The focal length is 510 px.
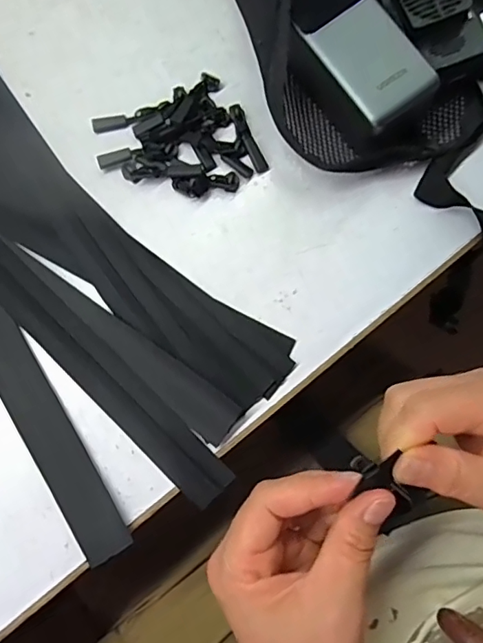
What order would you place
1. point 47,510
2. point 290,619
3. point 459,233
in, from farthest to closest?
point 459,233 → point 47,510 → point 290,619

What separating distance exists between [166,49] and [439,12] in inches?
7.44

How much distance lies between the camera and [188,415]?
1.081 feet

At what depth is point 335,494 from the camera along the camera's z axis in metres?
0.23

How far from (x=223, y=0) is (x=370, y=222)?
0.20 metres

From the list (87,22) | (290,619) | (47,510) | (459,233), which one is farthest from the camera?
(87,22)

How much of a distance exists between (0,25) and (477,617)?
1.629 ft

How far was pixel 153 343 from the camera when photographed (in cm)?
33.7

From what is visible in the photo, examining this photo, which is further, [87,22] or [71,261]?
[87,22]

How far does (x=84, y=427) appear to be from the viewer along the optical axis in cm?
32.9

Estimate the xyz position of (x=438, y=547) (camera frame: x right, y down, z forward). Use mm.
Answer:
(127, 146, 326)

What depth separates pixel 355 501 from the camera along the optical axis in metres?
0.23

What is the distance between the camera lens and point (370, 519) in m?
0.23

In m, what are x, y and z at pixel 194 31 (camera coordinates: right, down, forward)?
(-0.034, -0.215, 0.388)

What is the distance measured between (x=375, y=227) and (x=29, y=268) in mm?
240

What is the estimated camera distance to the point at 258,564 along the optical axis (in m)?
0.23

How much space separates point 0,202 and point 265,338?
203 mm

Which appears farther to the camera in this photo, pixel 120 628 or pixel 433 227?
pixel 120 628

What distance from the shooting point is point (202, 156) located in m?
0.36

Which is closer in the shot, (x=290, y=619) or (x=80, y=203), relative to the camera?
(x=290, y=619)

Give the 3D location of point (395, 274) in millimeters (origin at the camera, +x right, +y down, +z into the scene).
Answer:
(107, -32, 356)

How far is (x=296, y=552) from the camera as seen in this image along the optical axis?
25.9 centimetres

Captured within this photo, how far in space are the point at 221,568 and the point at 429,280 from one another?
23.4cm
